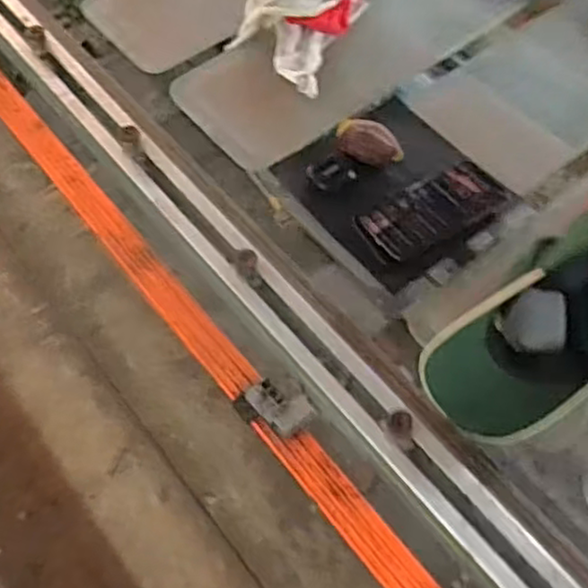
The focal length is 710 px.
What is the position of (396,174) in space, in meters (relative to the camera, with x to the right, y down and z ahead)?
(0.118, -0.138, 0.823)

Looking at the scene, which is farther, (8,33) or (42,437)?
(42,437)

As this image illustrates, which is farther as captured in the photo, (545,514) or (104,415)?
(104,415)

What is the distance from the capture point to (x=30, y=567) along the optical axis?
1.340 meters

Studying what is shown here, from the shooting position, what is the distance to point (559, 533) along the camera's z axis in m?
0.641

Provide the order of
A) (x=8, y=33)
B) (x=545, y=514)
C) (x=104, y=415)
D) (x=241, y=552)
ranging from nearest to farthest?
(x=545, y=514), (x=8, y=33), (x=241, y=552), (x=104, y=415)

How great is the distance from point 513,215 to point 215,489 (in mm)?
868

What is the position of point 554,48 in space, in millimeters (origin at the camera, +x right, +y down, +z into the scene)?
(343, -324, 945)

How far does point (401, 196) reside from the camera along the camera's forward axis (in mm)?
811

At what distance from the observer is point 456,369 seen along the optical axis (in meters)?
0.684

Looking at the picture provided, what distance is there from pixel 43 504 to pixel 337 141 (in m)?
0.985

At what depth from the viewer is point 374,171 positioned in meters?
0.826

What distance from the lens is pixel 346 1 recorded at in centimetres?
95.6

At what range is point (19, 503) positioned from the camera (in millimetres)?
1393

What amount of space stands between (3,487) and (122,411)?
0.277 m

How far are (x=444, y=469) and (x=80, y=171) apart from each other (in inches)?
33.00

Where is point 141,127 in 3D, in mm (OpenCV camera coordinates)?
(-187, -205, 860)

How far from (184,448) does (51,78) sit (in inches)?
32.69

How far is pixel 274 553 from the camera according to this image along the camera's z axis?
133.5cm

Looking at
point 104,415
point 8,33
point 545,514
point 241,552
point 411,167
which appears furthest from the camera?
point 104,415

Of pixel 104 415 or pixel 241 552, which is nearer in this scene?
pixel 241 552

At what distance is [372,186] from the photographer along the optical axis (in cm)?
82.0

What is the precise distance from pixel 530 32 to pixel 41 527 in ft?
4.007
